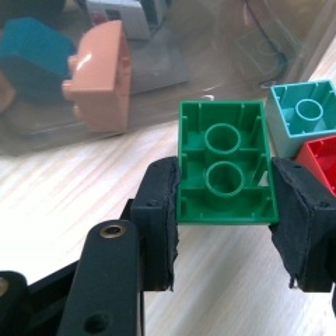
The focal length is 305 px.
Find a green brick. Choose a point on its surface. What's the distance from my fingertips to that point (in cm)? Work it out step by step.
Where the fingertips would meet: pixel (224, 188), depth ≈ 11.4 cm
Green brick: pixel (226, 161), depth ≈ 9.3 cm
Ahead = object depth − fingertip depth = 9.3 − 11.4 = -2.1 cm
Right of the fingertips ≈ -0.1 cm
Down from the fingertips ≈ -0.9 cm
Distance = √(ahead² + right² + down²) = √((-2.1)² + (-0.1)² + (-0.9)²) = 2.3 cm
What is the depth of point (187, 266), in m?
0.133
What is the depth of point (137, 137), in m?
0.166
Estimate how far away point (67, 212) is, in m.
0.146
